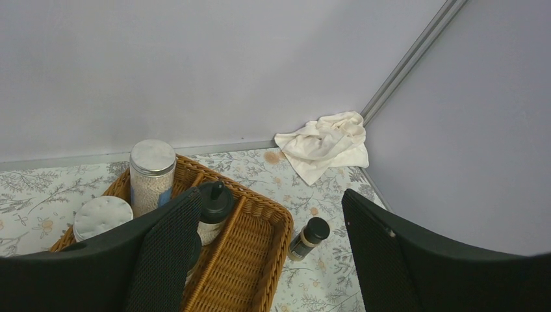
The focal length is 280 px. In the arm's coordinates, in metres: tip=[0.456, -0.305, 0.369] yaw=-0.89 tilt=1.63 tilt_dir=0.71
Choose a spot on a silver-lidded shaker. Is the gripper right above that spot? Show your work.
Silver-lidded shaker: pixel (153, 171)
Where the gripper would land: below the image
Error right in the image ≈ -0.092 m
Error up in the image ≈ 0.148 m
Image right, in the arm's axes = (cos(yaw), sin(yaw)) = (cos(-0.89), sin(-0.89)) = (0.629, -0.777)
Image up, in the arm's axes = (-sin(yaw), cos(yaw)) = (0.777, 0.629)
Move = error right × image right + error up × image up = -0.092 × (0.629, -0.777) + 0.148 × (0.777, 0.629) = (0.057, 0.165) m
Goal = tip + move = (0.456, -0.305) + (0.057, 0.165) = (0.513, -0.140) m
Length of the move = √(0.057² + 0.165²) = 0.175 m
Lined up (within 0.02 m)? 0.175 ≥ 0.02, so no
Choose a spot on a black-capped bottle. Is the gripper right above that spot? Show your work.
Black-capped bottle: pixel (215, 208)
Where the gripper would land: below the image
Error right in the image ≈ 0.001 m
Error up in the image ≈ 0.138 m
Image right, in the arm's axes = (cos(yaw), sin(yaw)) = (cos(-0.89), sin(-0.89)) = (0.629, -0.777)
Image up, in the arm's axes = (-sin(yaw), cos(yaw)) = (0.777, 0.629)
Move = error right × image right + error up × image up = 0.001 × (0.629, -0.777) + 0.138 × (0.777, 0.629) = (0.108, 0.086) m
Goal = tip + move = (0.456, -0.305) + (0.108, 0.086) = (0.564, -0.219) m
Length of the move = √(0.108² + 0.086²) = 0.138 m
Lined up (within 0.02 m)? 0.138 ≥ 0.02, so no
